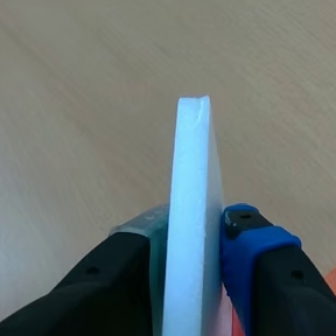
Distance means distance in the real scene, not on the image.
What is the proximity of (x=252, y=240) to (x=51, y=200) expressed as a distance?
0.471 feet

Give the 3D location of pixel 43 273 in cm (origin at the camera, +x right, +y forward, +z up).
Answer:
(-5.3, 20.5, -4.6)

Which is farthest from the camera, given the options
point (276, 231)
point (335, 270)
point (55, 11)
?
point (55, 11)

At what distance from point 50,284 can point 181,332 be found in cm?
13.1

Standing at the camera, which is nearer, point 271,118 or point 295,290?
point 295,290

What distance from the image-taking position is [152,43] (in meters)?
0.248

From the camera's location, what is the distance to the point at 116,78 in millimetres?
244

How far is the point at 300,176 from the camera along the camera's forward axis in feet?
0.618

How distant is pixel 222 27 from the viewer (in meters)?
0.239

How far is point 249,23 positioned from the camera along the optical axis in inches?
9.26

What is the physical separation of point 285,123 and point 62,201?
10.7 centimetres

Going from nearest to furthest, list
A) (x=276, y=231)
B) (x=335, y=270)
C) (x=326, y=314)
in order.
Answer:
(x=326, y=314) < (x=276, y=231) < (x=335, y=270)

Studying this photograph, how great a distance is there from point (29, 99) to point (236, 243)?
18.3cm

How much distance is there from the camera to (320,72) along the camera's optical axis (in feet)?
0.686

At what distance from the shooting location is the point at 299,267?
0.281ft

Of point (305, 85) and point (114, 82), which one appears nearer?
point (305, 85)

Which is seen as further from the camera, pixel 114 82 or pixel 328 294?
pixel 114 82

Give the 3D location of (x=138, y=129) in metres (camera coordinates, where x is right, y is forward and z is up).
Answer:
(-0.013, 0.225, 0.018)

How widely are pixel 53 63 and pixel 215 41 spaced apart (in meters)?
0.088

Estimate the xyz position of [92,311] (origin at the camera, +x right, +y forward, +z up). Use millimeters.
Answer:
(-13, 82, -25)

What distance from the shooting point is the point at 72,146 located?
0.232 meters

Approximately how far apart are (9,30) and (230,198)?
0.560ft

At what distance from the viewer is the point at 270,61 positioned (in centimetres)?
22.1
